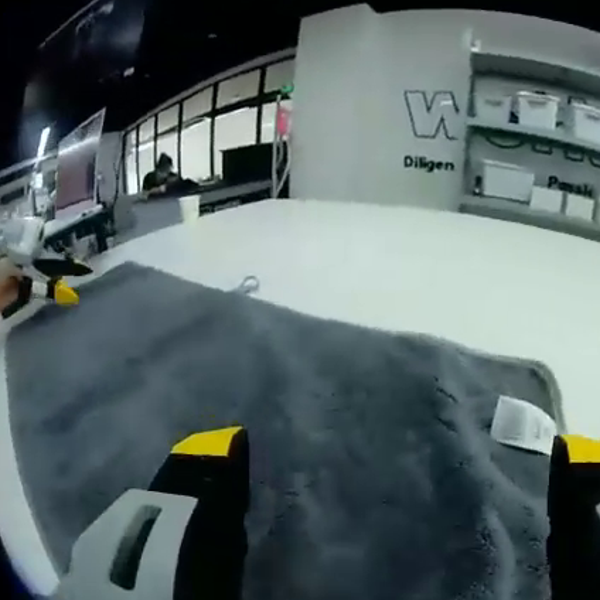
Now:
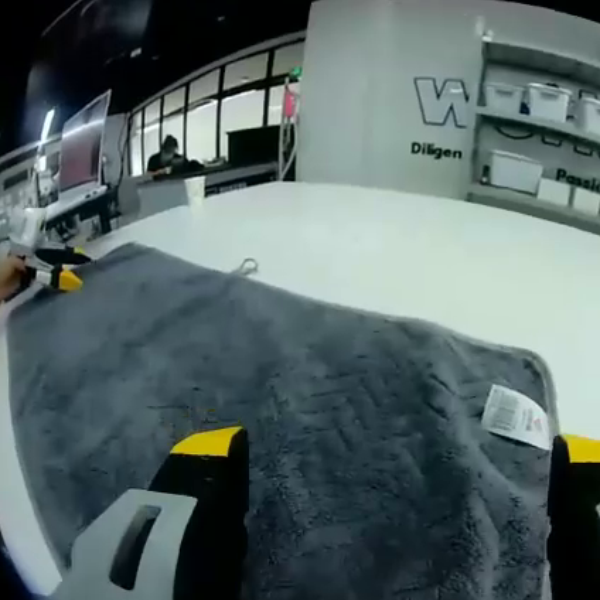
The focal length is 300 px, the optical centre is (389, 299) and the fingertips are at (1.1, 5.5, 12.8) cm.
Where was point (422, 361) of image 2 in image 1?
[428, 376]
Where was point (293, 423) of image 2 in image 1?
[302, 441]
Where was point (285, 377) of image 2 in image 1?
[290, 394]
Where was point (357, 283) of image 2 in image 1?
[356, 301]
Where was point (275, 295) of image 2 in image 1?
[277, 312]
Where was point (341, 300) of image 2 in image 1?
[344, 317]
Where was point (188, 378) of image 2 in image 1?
[191, 396]
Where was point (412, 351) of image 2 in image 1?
[418, 366]
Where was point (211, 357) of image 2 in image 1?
[213, 374]
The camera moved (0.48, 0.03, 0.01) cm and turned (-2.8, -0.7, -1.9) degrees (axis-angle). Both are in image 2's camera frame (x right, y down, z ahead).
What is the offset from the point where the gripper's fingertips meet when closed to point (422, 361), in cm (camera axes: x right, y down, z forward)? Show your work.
In image 1: (428, 376)
Lens distortion: small
Corrected for the turn = (428, 376) rotated by (2.8, 0.7, 1.9) degrees = (429, 362)
Parallax in x = 429 − 422 = 7 px, too small to triangulate
Depth ≈ 22.2 cm
Right of the camera = (x − centre x) × depth / focal length = (422 − 389) × 22.2 / 300 = 2.4 cm
Down from the camera = (y − centre y) × depth / focal length = (361 − 299) × 22.2 / 300 = 4.6 cm
From the fingertips = (right, down, depth) − fingertips = (2.4, 4.6, 22.2) − (1.1, 5.5, 12.8) = (1.3, -0.9, 9.4) cm
Would closing now pinch that exact spot? no
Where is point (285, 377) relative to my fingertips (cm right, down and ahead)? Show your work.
In image 1: (290, 394)
Lens distortion: small
Corrected for the turn = (290, 394) rotated by (2.8, 0.7, 1.9) degrees = (293, 375)
Parallax in x = 293 − 285 = 8 px, too small to triangulate
Depth ≈ 19.7 cm
Right of the camera ≈ -7.3 cm
Down from the camera ≈ 5.4 cm
From the fingertips = (right, down, depth) − fingertips = (-7.3, 5.4, 19.7) − (1.1, 5.5, 12.8) = (-8.4, -0.1, 6.9) cm
Would closing now pinch that exact spot? no
